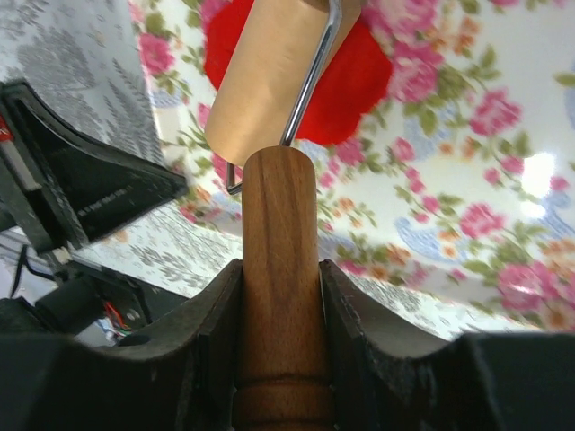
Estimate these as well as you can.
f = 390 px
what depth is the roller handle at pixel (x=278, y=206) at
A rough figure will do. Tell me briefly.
It's 13 centimeters away.
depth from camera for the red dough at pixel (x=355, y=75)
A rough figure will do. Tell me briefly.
Its depth is about 19 centimeters.
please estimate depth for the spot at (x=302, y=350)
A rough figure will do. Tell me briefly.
Roughly 10 centimeters from the viewpoint.
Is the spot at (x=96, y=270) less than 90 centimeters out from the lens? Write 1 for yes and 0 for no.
1
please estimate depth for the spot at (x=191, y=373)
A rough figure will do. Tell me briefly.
About 7 centimeters.
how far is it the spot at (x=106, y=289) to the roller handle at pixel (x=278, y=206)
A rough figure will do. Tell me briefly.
It comes to 41 centimeters.
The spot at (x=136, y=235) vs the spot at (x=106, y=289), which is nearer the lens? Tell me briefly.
It looks like the spot at (x=136, y=235) is nearer.
